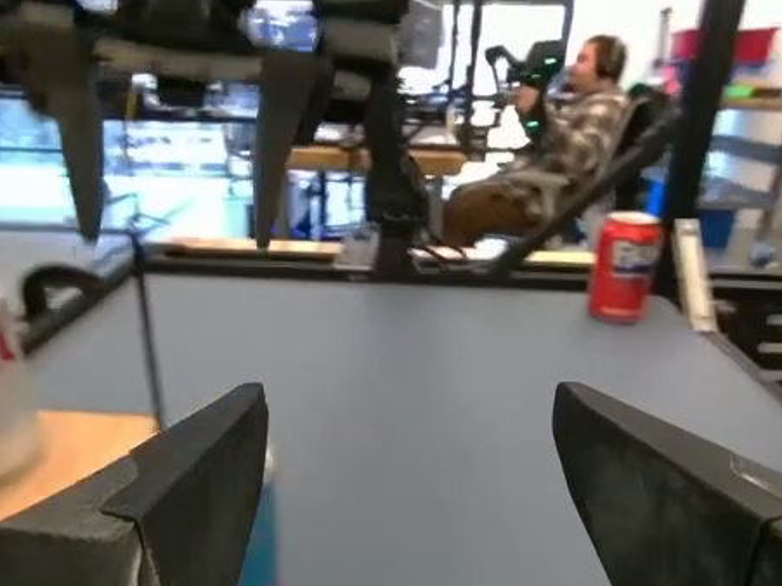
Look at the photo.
Prompt: Tell me if the red can located at (x=628, y=245) is wider than 4 cm.
A: No B: Yes
Response: B

Prompt: How far does the red can located at (x=628, y=245) lie from the point of view of this shot?
A: 31.2 cm B: 64.8 cm C: 15.1 cm
Response: B

Prompt: How long is the red can located at (x=628, y=245), measured along its longest visible side?
A: 12.9 cm B: 6.7 cm
Response: A

